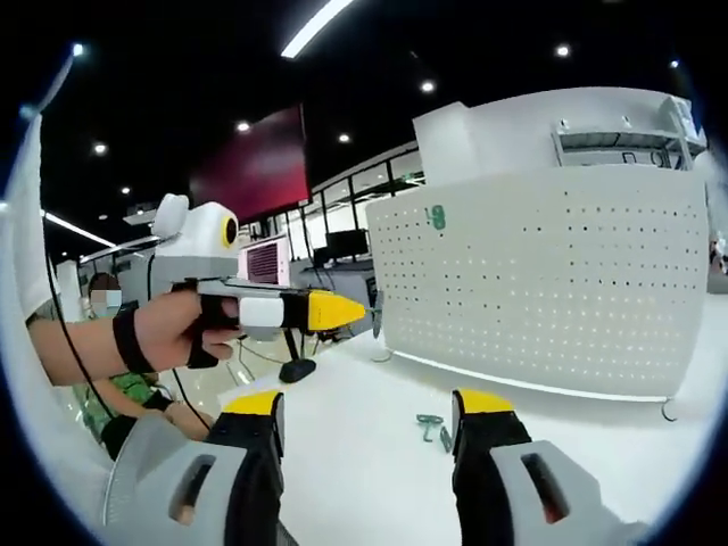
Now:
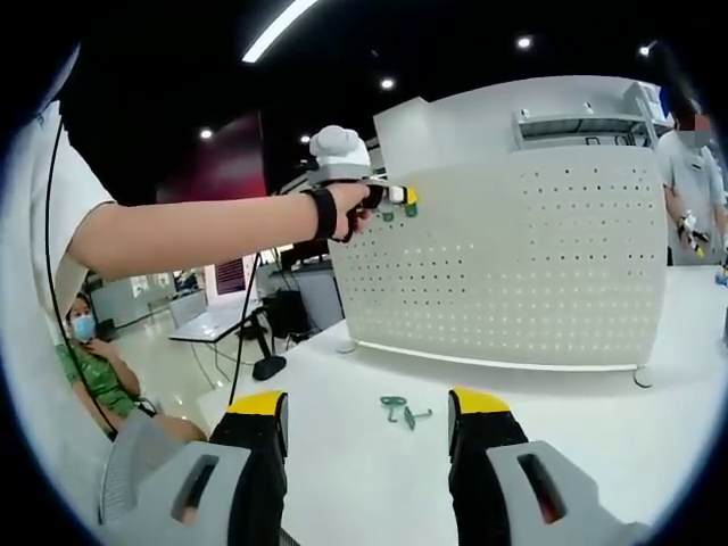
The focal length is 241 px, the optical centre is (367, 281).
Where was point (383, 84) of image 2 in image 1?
[423, 87]
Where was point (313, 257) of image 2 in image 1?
[346, 257]
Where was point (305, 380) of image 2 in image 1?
[335, 386]
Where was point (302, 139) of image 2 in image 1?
[340, 138]
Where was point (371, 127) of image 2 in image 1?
[411, 130]
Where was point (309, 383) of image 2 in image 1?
[337, 389]
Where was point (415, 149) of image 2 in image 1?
[454, 155]
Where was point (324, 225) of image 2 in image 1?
moved
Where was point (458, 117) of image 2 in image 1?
[498, 125]
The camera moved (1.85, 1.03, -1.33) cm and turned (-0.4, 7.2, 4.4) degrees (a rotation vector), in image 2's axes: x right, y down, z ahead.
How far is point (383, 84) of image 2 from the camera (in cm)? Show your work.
Same point in image 1: (423, 87)
Lens distortion: too large to triangulate
Depth by eye ≈ 196.0 cm
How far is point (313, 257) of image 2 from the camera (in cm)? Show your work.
Same point in image 1: (346, 257)
Lens distortion: small
Without the rotation = (346, 257) rotated by (0.4, -7.2, -4.4) degrees = (313, 258)
Shift in y = 258 - 257 = 1 px, too small to triangulate
Depth by eye ≈ 307.4 cm
